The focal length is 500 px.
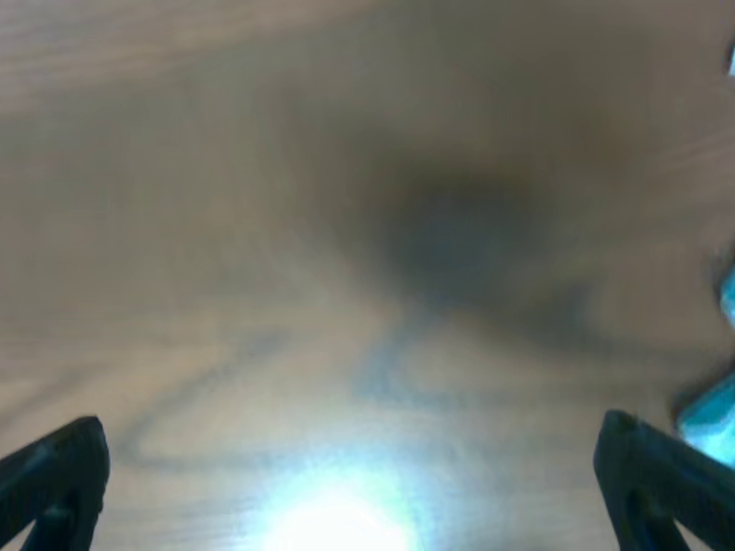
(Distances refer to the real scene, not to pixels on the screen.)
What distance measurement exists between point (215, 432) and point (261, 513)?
0.152 feet

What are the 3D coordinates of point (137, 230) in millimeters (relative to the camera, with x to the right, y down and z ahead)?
(-134, -26, 282)

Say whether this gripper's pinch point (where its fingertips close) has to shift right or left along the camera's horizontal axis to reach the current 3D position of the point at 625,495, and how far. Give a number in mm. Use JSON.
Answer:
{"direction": "right", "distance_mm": 49}

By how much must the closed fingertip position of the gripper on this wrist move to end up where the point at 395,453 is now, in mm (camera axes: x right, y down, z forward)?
(18, 52, 147)

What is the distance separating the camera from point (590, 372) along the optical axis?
0.236m

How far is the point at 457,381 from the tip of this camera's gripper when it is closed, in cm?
15.7

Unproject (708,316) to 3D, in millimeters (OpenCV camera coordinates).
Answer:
(157, 19, 234)

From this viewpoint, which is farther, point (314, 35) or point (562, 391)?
point (314, 35)

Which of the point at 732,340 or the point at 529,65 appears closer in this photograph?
the point at 732,340

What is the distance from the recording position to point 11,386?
27.5 cm

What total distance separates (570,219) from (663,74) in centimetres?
9.1

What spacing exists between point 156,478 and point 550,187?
25.3cm

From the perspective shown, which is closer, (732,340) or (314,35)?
(732,340)

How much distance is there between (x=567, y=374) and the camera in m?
0.238

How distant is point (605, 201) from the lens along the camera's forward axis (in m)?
0.250

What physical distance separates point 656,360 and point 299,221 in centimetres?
18.8

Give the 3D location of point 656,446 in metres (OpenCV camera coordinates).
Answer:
(0.046, 0.027, 0.080)

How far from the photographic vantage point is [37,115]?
30.7 cm

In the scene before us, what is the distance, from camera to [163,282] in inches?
10.81

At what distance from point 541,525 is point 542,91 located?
0.215 metres

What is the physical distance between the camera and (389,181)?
10.52 inches

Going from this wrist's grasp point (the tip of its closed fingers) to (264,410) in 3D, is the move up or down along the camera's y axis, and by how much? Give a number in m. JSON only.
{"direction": "down", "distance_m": 0.035}

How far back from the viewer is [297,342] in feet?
0.846

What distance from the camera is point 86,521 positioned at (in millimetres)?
86

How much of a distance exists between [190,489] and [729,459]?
0.246 m
